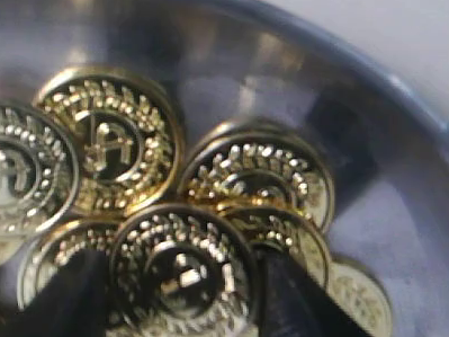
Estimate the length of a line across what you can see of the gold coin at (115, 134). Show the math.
Real span ~ 3.2 cm
Edge pixels: (88, 66), (144, 206)
Apparent span = sqrt((144 - 88)**2 + (206 - 66)**2) = 151 px
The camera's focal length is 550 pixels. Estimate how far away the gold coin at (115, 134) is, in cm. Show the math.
Distance from the camera = focal length * real span / apparent span = 550 * 3.2 / 151 = 11.7 cm
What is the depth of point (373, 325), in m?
0.128
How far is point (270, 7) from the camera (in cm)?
10.0
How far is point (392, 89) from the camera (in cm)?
10.5
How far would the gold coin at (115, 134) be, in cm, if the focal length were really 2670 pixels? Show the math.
Distance from the camera = focal length * real span / apparent span = 2670 * 3.2 / 151 = 56.6 cm
